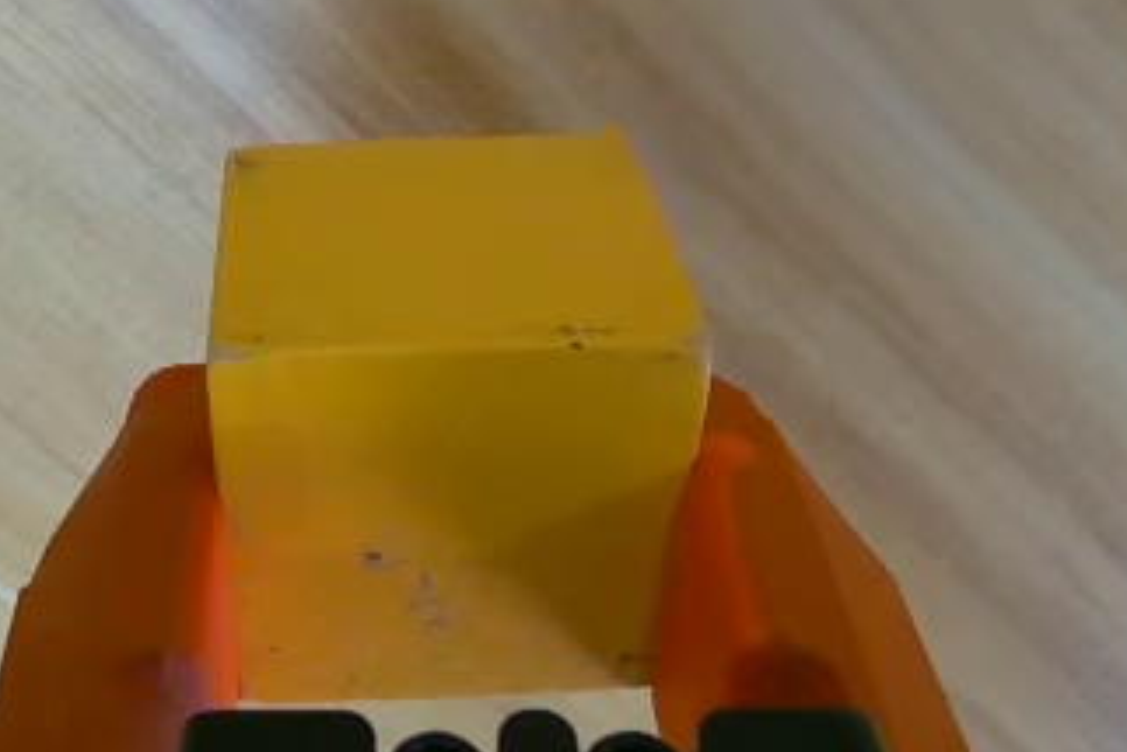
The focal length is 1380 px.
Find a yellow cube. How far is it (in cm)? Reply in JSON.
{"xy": [463, 407], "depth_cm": 11.7}
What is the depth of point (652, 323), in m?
0.116
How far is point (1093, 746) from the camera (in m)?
0.242
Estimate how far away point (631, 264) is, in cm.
12.3
